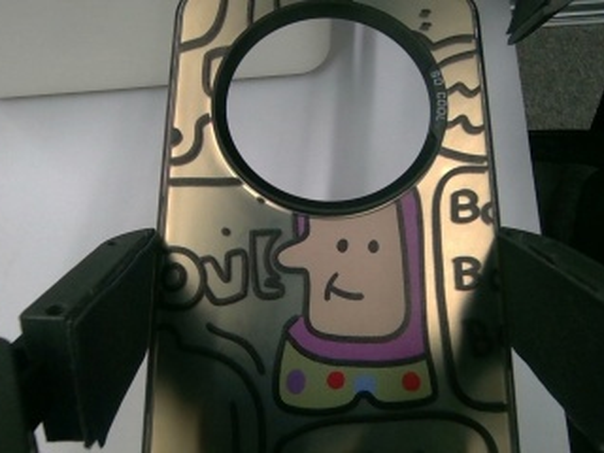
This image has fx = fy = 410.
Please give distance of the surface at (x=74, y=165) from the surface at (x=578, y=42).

About 127.4 centimetres apart.

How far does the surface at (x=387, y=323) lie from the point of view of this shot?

Roughly 8.3 centimetres.

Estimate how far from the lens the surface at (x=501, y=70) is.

23.7 centimetres.

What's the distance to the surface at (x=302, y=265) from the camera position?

The surface at (x=302, y=265) sits about 8.5 centimetres away.

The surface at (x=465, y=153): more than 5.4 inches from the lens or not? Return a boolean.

False

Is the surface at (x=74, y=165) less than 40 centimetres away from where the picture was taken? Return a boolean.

True

